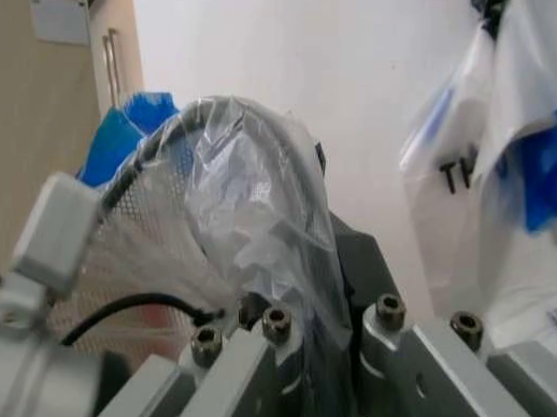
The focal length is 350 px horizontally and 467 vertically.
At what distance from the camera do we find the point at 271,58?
25.09 inches

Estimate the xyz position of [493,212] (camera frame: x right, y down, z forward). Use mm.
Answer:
(219, 3, 363)

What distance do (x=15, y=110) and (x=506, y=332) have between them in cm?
211.0

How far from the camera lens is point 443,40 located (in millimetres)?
455

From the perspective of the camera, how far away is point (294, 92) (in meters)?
0.61

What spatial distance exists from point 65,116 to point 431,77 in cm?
199.5

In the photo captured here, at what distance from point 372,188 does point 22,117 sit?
1898mm

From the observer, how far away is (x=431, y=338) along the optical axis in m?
0.08

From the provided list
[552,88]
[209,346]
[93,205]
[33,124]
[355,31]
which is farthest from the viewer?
[33,124]

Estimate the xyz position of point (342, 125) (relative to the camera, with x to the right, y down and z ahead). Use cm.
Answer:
(10.0, -9.7, 55.8)

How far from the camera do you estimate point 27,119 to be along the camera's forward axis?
1746mm

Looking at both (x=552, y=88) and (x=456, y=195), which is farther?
(x=456, y=195)

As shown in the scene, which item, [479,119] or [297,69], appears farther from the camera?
[297,69]

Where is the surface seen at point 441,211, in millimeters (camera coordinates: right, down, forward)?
(201, 3, 438)

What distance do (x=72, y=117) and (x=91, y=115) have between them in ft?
0.36

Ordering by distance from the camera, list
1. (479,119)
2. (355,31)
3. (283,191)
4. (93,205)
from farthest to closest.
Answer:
(355,31)
(479,119)
(93,205)
(283,191)

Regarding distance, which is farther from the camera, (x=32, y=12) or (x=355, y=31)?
(x=32, y=12)

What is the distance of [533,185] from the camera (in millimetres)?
366

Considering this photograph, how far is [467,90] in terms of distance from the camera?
42.6 centimetres

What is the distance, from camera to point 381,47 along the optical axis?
0.51m

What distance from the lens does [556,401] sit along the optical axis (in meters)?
0.06

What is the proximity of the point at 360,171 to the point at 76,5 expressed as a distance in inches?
84.04

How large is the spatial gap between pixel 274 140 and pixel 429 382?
7.9 centimetres
